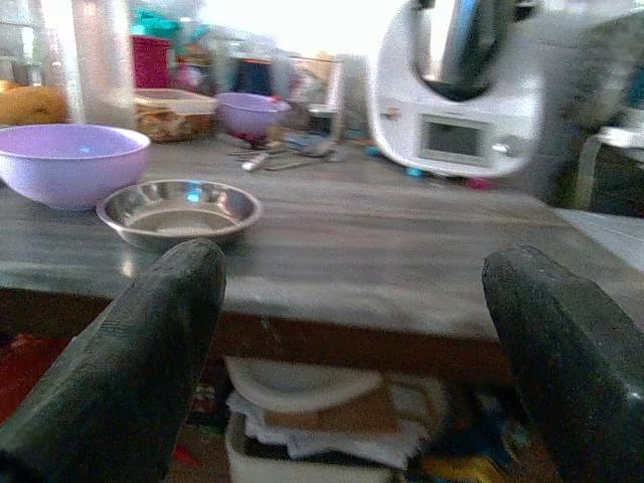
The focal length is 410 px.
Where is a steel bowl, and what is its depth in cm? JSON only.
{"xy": [182, 208], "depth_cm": 38.6}
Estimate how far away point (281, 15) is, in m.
0.834
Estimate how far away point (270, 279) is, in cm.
32.4
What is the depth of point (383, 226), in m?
0.446
